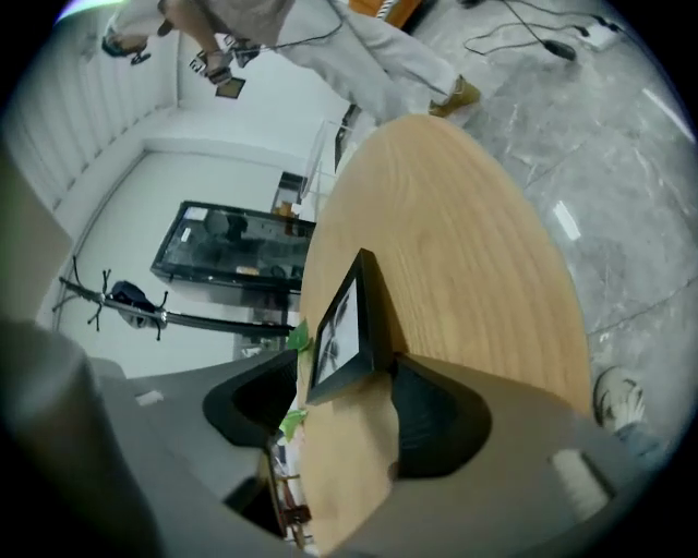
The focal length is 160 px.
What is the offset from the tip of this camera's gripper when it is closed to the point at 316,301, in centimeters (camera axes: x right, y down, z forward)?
(-5.1, 0.0, 22.4)

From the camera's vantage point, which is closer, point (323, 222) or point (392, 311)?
point (392, 311)

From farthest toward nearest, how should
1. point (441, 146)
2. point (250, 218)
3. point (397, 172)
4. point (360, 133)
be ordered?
point (360, 133)
point (250, 218)
point (397, 172)
point (441, 146)

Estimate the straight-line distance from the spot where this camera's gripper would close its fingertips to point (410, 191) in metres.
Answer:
0.138

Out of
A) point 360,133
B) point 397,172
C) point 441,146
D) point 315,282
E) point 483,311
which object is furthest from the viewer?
point 360,133

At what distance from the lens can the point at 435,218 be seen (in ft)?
0.324

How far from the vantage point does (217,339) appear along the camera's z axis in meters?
0.909

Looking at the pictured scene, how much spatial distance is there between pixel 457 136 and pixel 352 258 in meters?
0.161

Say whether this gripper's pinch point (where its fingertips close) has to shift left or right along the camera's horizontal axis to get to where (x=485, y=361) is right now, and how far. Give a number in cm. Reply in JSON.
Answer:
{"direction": "right", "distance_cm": 7.4}

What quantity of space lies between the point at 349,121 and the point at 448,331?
2.844 m

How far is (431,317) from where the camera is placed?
0.094m

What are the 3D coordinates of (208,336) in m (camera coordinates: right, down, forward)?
(-0.916, 0.411, 0.888)

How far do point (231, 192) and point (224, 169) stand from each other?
40.6 centimetres

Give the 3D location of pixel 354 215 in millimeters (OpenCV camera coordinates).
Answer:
(13, -82, 217)

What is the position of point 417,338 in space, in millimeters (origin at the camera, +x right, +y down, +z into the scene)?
(48, 42, 101)

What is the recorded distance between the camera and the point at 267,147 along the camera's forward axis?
1468 millimetres

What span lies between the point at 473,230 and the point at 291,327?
0.735 m

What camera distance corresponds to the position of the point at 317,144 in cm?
112.0

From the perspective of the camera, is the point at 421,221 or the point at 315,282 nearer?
the point at 421,221

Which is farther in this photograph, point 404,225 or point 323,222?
point 323,222

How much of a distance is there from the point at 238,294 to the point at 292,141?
6.684 ft

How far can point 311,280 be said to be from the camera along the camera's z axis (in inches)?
15.42

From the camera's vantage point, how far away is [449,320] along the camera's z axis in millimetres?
82

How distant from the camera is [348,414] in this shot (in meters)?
0.158

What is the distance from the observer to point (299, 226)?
2.585 ft

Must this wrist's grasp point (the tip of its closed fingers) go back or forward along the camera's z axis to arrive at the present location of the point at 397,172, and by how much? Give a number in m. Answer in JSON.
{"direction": "forward", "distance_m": 0.034}

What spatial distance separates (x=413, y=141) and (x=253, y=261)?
676 millimetres
